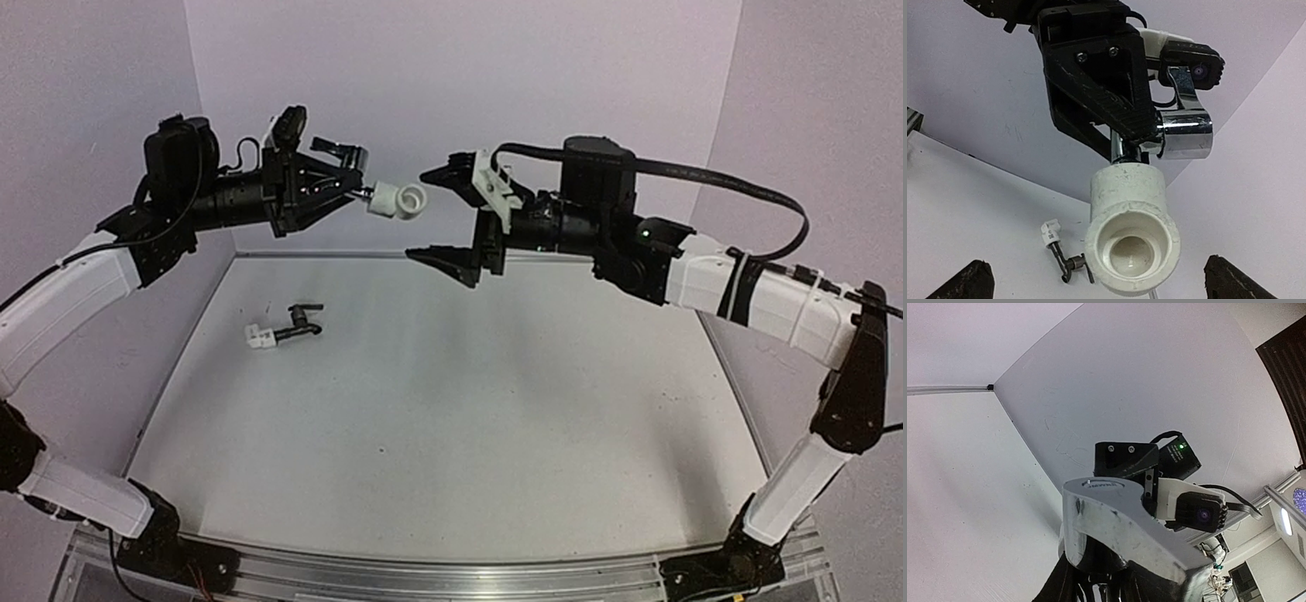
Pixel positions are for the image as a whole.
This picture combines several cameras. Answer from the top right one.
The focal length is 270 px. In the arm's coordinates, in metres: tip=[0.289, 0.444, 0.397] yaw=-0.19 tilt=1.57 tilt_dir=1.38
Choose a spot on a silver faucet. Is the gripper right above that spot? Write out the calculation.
Silver faucet: at (1184, 124)
Going straight down, the gripper lands at: (1102, 277)
Gap right in the picture ≈ 0.017 m
Gap up in the picture ≈ 0.066 m
Picture right, in the arm's axes = (cos(yaw), sin(yaw)) = (cos(-0.19), sin(-0.19)) = (0.982, -0.189)
Picture up, in the arm's axes = (-sin(yaw), cos(yaw)) = (0.189, 0.982)
Move = gap right * picture right + gap up * picture up = 0.017 * (0.982, -0.189) + 0.066 * (0.189, 0.982) = (0.029, 0.062) m
Goal = tip + move = (0.289, 0.444) + (0.029, 0.062) = (0.318, 0.506) m
Distance to move = sqrt(0.029^2 + 0.062^2) = 0.068 m
Lined up (within 0.02 m)? 0.068 >= 0.02, so no
